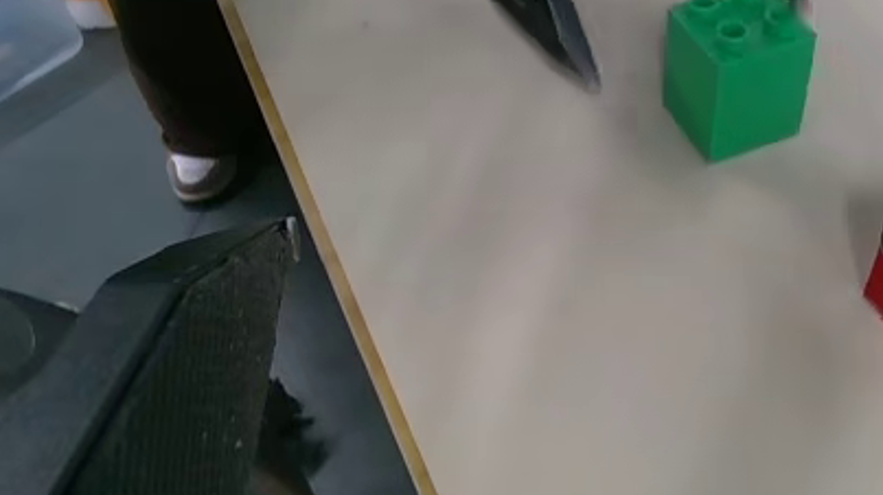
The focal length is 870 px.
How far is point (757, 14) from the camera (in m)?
0.26
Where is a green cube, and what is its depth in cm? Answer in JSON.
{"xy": [739, 51], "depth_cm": 24.2}
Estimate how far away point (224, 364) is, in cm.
8.1
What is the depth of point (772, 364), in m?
0.22
